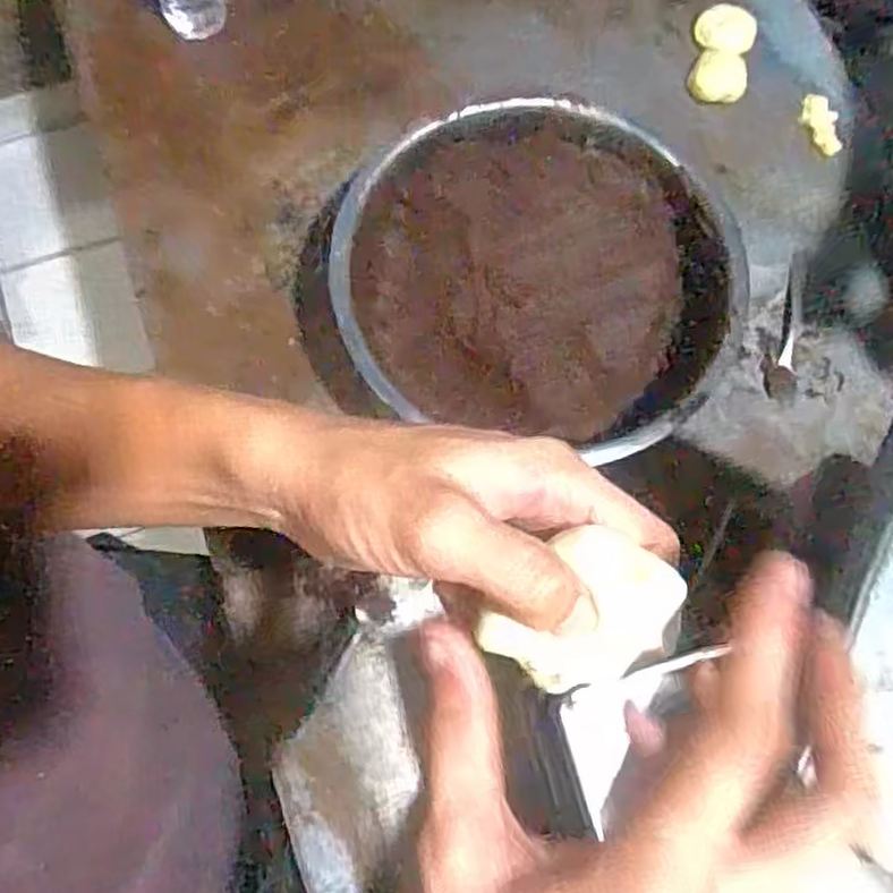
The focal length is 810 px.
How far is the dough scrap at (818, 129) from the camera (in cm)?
91.5
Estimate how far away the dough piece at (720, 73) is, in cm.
89.9
